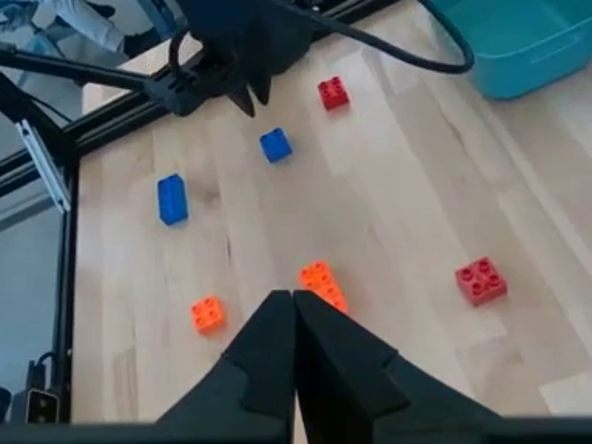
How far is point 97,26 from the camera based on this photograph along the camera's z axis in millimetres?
2194

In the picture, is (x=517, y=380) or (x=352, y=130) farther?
(x=352, y=130)

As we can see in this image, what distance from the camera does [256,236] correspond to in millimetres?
598

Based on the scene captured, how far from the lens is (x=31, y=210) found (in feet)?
6.920

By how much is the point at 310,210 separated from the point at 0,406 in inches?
36.03

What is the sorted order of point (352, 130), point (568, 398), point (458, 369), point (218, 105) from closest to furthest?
1. point (568, 398)
2. point (458, 369)
3. point (352, 130)
4. point (218, 105)

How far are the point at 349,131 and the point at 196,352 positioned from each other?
0.323m

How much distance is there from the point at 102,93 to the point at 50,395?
21.33 inches

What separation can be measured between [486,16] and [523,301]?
1.239 ft

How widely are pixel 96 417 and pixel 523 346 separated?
44.5cm

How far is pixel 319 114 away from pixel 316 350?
60.4 centimetres

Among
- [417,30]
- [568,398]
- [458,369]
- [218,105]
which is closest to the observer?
[568,398]

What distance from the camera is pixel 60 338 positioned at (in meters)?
0.612

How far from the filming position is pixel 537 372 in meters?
0.430

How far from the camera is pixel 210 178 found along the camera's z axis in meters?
0.676

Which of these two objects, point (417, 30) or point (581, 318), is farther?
point (417, 30)

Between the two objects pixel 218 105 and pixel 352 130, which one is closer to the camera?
pixel 352 130

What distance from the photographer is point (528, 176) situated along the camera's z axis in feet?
1.715

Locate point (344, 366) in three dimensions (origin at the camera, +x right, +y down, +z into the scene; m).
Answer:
(0.007, 0.021, 0.073)

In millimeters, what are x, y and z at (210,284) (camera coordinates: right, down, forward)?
(-103, 74, 584)

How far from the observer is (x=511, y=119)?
0.563m

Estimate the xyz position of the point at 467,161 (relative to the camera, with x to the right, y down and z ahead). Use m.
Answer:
(0.181, -0.065, 0.554)

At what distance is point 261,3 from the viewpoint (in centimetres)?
35.5
